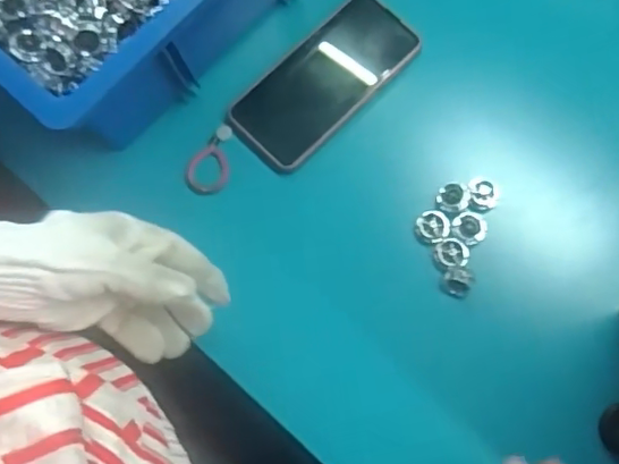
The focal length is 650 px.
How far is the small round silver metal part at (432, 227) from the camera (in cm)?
51.8
